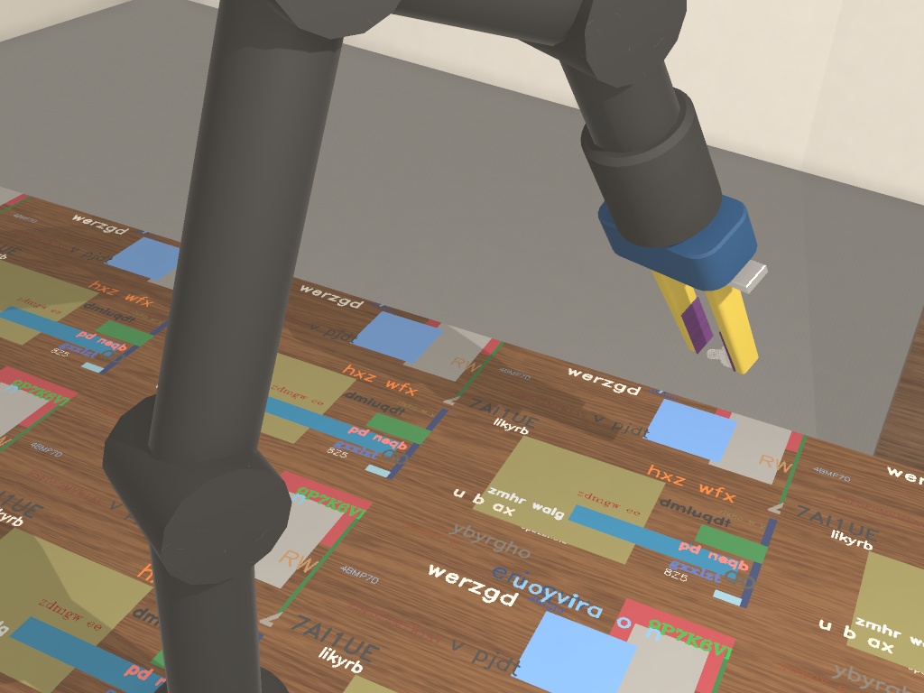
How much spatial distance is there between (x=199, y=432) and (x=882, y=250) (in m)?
2.805

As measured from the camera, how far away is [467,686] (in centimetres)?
62.4

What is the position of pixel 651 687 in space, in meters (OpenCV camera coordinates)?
(0.105, 0.190, 0.631)

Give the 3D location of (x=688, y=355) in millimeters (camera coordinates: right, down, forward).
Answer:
(499, 19, 2494)

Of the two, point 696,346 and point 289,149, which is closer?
point 289,149

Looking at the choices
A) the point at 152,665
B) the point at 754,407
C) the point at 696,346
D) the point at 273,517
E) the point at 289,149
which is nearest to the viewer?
the point at 289,149

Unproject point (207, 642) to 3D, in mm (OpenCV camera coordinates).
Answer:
(-112, 130, 498)

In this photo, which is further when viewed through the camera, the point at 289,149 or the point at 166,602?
the point at 166,602

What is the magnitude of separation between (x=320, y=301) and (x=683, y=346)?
1693 mm

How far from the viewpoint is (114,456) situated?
18.43 inches

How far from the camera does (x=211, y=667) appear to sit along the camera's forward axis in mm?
507

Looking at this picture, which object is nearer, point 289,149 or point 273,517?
point 289,149

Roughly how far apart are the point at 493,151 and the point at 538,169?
16.6 cm

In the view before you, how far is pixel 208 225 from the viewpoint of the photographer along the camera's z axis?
0.404 meters

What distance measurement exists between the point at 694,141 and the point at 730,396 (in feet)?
6.259

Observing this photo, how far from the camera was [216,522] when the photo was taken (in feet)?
1.472

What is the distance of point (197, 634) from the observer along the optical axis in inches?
19.44

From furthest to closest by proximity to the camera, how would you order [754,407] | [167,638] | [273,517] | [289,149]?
[754,407]
[167,638]
[273,517]
[289,149]

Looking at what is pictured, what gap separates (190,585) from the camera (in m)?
0.477

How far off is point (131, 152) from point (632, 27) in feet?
9.546

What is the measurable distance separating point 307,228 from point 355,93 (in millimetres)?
923

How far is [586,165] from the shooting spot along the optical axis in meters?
3.282

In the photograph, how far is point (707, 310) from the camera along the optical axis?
2654mm
